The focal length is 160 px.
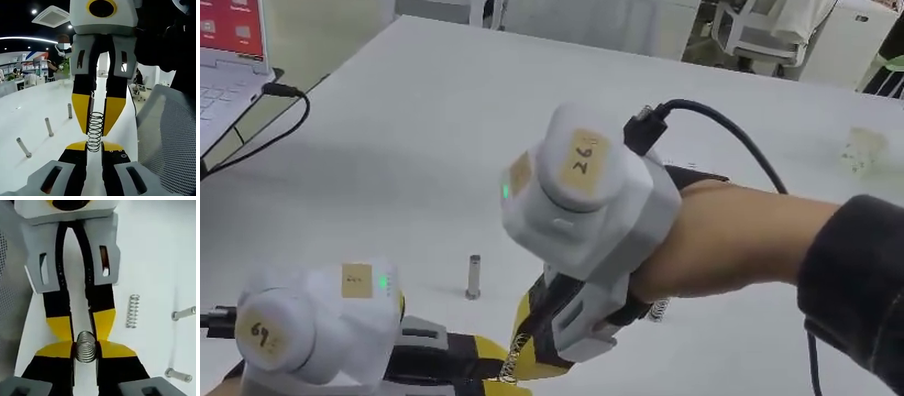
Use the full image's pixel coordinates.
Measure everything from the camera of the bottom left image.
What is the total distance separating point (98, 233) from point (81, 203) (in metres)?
0.046

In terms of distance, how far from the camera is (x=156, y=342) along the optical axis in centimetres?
23.6

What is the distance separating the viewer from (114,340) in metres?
0.231

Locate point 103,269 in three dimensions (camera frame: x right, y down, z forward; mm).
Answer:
(5, -25, 136)

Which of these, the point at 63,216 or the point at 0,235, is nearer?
the point at 63,216

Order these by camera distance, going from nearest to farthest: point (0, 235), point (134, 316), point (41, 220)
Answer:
point (41, 220) < point (0, 235) < point (134, 316)

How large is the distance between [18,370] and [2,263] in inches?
6.69

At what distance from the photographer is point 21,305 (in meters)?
0.262

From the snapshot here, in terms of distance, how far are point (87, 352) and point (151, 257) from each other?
22.2cm

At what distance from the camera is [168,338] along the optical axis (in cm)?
23.9

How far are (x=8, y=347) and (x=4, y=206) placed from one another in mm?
238

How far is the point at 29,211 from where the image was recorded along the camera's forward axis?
0.276 ft

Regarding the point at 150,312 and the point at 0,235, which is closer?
the point at 0,235

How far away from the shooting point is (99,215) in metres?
0.115

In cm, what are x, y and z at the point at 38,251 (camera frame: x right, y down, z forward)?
(-4.9, -3.8, 11.9)

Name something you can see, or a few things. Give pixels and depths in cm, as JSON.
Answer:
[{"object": "small steel spring", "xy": [87, 346], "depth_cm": 11.8}, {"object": "loose spring", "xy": [133, 310], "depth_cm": 24.5}]

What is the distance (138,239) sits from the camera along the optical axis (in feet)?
0.925

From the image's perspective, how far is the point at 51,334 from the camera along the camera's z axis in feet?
0.740
